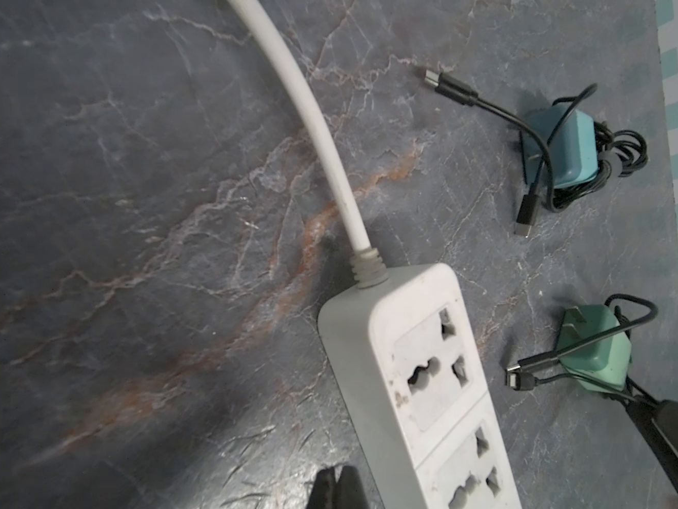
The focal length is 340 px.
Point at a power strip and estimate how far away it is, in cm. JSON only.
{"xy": [396, 334], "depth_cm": 11.5}
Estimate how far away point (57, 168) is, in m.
0.089
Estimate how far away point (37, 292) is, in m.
0.086
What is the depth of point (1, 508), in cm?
8.2
